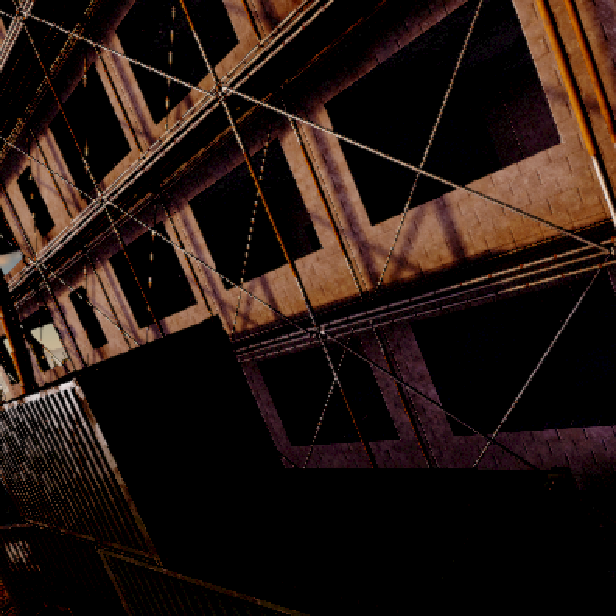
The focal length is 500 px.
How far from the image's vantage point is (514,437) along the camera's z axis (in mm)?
8651

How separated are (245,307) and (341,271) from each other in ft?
8.94

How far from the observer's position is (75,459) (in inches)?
262

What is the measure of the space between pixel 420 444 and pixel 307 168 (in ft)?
17.8

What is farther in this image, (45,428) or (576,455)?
(576,455)

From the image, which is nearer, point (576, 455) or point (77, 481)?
point (77, 481)

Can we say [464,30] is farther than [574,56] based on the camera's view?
Yes

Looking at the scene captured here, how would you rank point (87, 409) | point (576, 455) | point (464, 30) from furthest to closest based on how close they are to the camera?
point (464, 30) > point (576, 455) > point (87, 409)

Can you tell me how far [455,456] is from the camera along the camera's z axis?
9.37 meters

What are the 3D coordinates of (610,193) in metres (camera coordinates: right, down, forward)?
(2.89, -1.08, 5.46)

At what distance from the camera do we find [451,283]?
282 inches

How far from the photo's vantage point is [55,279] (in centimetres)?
1580

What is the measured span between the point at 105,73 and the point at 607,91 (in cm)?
999

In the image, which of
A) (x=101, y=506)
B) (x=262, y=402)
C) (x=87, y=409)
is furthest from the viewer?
(x=262, y=402)

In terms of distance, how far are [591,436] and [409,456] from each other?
3111 mm

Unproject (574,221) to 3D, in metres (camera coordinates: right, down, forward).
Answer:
(3.45, -1.10, 7.31)

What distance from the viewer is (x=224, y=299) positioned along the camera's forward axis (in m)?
11.5

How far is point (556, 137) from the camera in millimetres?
17968

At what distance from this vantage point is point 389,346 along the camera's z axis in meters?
9.44

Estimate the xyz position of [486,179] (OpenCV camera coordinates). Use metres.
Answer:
(2.46, -1.79, 7.74)

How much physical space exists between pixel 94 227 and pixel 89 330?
505cm

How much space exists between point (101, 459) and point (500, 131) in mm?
17558

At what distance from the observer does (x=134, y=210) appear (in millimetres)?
12377
